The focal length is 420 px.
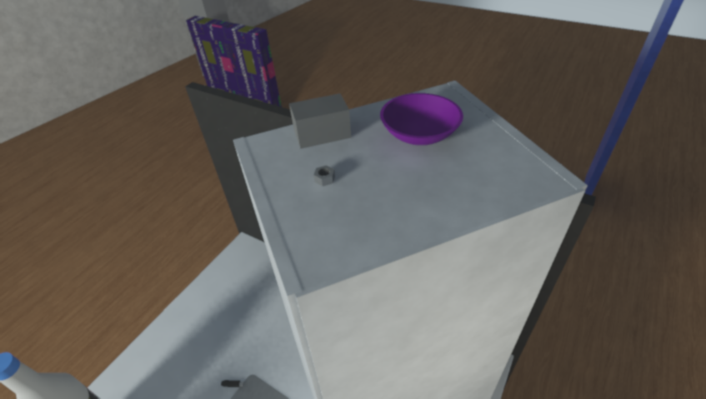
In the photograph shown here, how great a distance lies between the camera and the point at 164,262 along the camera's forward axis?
2078 millimetres

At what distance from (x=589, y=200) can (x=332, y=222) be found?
0.38 metres

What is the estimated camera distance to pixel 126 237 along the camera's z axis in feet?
7.26

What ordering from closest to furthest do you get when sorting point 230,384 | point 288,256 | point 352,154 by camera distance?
point 288,256
point 352,154
point 230,384

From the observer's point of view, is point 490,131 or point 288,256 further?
point 490,131

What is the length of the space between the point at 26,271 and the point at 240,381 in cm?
191.1

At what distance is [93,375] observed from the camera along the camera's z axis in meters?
1.68

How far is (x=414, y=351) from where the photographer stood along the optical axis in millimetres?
407

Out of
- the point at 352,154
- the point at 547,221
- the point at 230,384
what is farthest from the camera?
the point at 230,384

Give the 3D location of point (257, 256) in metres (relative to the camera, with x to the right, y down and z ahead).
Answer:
(-0.235, 0.140, 1.029)

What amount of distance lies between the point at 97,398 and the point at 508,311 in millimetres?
661

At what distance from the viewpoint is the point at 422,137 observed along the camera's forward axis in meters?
0.36

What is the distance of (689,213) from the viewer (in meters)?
2.12

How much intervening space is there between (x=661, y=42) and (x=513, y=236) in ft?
5.64

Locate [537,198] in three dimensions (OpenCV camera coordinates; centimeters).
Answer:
(14.6, -0.1, 32.9)

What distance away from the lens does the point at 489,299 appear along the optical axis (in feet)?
1.30

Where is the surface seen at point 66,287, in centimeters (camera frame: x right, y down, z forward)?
(-137.6, 42.4, 200.0)

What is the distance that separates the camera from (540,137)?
264.5 cm

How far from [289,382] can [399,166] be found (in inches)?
23.63

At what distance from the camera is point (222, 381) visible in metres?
0.80

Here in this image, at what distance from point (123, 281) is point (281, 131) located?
195.3 cm

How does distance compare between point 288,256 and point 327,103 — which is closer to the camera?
point 288,256
